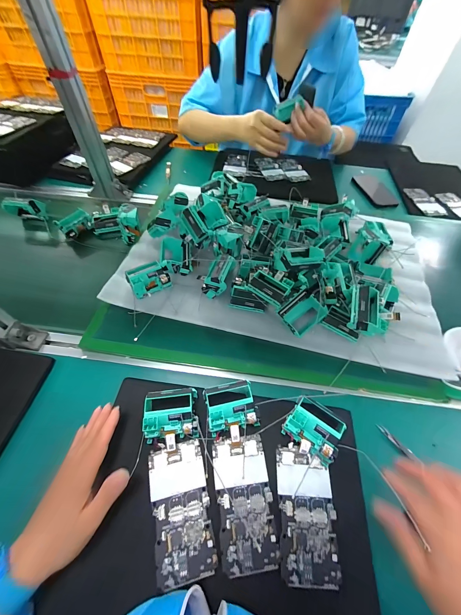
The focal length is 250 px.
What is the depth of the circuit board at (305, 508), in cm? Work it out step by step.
Endpoints: (297, 446), (303, 589)
Physical size ≈ 17.0 cm
Apparent size = √((303 - 297)² + (589 - 446)²) = 143 px
Depth = focal length × physical size / apparent size = 250 × 17.0 / 143 = 29.7 cm
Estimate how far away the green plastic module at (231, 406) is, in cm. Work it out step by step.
Endpoints: (207, 419), (255, 407)
Physical size ≈ 6.9 cm
Apparent size = √((255 - 207)² + (419 - 407)²) = 49 px
Depth = focal length × physical size / apparent size = 250 × 6.9 / 49 = 35.2 cm
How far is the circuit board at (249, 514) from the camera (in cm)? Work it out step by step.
Endpoints: (230, 438), (247, 576)
Physical size ≈ 16.7 cm
Apparent size = √((247 - 230)² + (576 - 438)²) = 139 px
Depth = focal length × physical size / apparent size = 250 × 16.7 / 139 = 30.0 cm
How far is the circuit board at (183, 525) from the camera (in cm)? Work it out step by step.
Endpoints: (178, 443), (190, 583)
Physical size ≈ 16.6 cm
Apparent size = √((190 - 178)² + (583 - 443)²) = 141 px
Depth = focal length × physical size / apparent size = 250 × 16.6 / 141 = 29.4 cm
